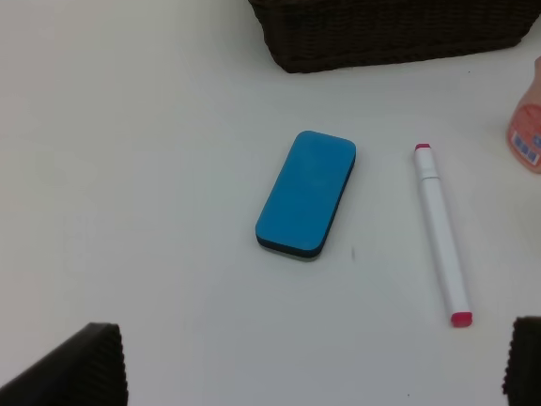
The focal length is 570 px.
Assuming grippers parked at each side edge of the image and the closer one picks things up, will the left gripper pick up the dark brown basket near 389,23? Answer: no
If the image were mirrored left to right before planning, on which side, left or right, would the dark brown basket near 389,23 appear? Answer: left
